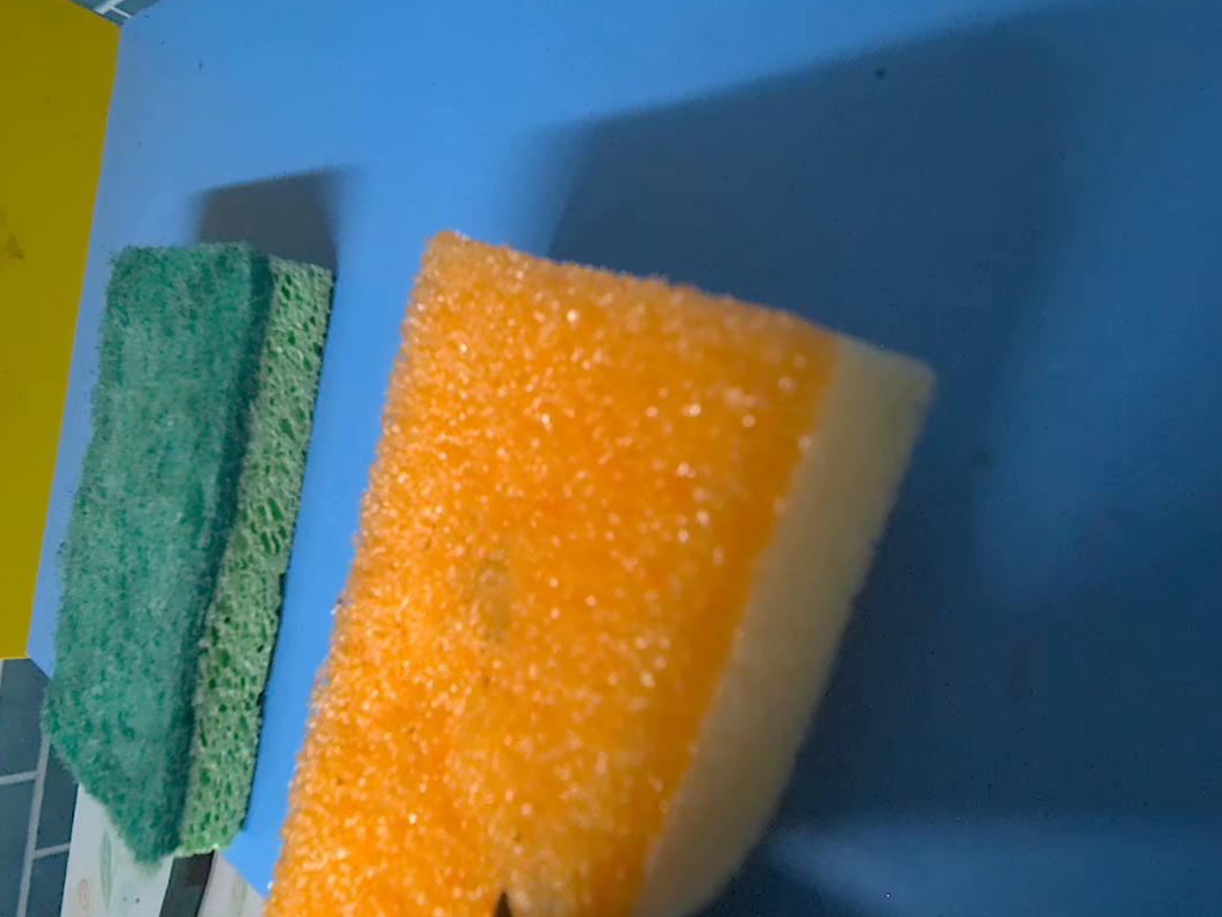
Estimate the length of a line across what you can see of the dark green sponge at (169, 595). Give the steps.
Physical span ≈ 11.8 cm
Edge pixels: (128, 844), (228, 246)
Span in pixels = √((228 - 128)² + (844 - 246)²) = 606 px
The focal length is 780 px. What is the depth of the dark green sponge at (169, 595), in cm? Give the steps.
Depth = focal length × physical span / span in pixels = 780 × 11.8 / 606 = 15.2 cm
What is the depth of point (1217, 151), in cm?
7.2
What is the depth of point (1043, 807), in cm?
7.6
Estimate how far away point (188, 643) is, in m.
0.156
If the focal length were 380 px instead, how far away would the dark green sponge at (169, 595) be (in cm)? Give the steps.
Depth = focal length × physical span / span in pixels = 380 × 11.8 / 606 = 7.4 cm
